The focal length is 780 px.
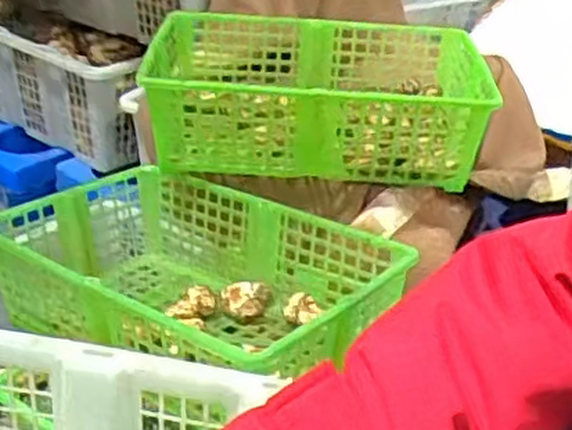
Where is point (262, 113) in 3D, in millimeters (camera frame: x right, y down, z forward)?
(-23, -98, 750)

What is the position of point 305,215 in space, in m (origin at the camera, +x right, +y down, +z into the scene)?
(0.018, 0.001, 0.711)

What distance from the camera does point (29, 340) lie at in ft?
1.657

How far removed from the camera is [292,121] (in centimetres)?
74.6

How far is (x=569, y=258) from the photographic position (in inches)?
13.22

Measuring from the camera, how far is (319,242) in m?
0.707

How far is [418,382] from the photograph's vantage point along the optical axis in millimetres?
330

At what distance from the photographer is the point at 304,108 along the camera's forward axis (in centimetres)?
73.2

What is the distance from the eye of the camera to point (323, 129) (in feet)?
2.443

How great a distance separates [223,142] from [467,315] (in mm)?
478

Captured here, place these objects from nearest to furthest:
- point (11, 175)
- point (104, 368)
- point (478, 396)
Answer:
point (478, 396) → point (104, 368) → point (11, 175)

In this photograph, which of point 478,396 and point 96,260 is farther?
point 96,260

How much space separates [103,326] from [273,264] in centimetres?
19.7

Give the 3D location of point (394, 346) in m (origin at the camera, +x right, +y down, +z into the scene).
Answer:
(0.048, 0.058, 0.347)

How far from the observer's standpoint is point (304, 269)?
723 millimetres

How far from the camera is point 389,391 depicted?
1.087 feet

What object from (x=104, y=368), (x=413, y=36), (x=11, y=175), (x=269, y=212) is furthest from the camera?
(x=11, y=175)

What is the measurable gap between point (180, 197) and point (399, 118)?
237mm

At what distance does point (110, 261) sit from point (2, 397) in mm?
286

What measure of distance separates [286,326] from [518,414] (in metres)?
0.400

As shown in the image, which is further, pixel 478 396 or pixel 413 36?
pixel 413 36

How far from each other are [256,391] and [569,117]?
121.8cm

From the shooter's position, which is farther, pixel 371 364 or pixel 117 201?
pixel 117 201
